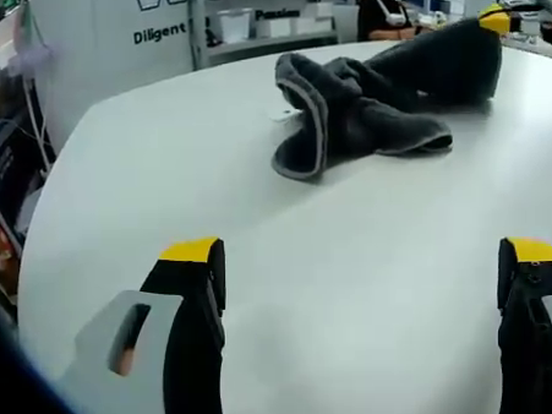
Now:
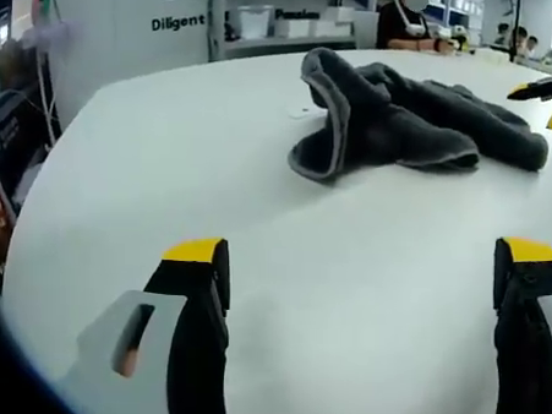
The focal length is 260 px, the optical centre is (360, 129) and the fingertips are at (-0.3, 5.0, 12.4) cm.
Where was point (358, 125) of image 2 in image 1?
[335, 121]
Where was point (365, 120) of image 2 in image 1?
[341, 116]
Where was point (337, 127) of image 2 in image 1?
[319, 126]
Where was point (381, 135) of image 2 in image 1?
[358, 128]
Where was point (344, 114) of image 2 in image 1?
[323, 113]
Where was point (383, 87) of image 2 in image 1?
[353, 81]
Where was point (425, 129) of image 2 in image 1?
[397, 117]
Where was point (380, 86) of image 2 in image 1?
[349, 80]
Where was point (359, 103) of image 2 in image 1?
[333, 100]
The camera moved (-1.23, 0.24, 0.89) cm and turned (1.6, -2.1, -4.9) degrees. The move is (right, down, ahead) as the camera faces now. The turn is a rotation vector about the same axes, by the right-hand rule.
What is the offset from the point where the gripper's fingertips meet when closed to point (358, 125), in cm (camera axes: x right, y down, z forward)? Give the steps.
Same point in image 1: (335, 121)
Lens distortion: too large to triangulate
Estimated depth ≈ 28.0 cm
Right of the camera = (x - centre x) · depth / focal length = (358 - 360) · 28.0 / 260 = -0.2 cm
Down from the camera = (y - centre y) · depth / focal length = (125 - 129) · 28.0 / 260 = -0.4 cm
Offset = (right, down, depth) - fingertips = (-0.2, -0.4, 28.0) - (-0.3, 5.0, 12.4) = (0.1, -5.4, 15.6) cm
Between the fingers? no
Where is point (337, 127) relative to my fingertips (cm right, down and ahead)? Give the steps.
Same point in image 1: (319, 126)
Lens distortion: small
Without the rotation = (319, 126) rotated by (-1.6, 2.1, 4.9) degrees = (329, 130)
Shift in x = 329 - 337 = -8 px, too small to triangulate
Estimated depth ≈ 22.3 cm
Right of the camera = (x - centre x) · depth / focal length = (337 - 360) · 22.3 / 260 = -2.0 cm
Down from the camera = (y - centre y) · depth / focal length = (127 - 129) · 22.3 / 260 = -0.2 cm
Offset = (right, down, depth) - fingertips = (-2.0, -0.2, 22.3) - (-0.3, 5.0, 12.4) = (-1.7, -5.2, 9.9) cm
Between the fingers? no
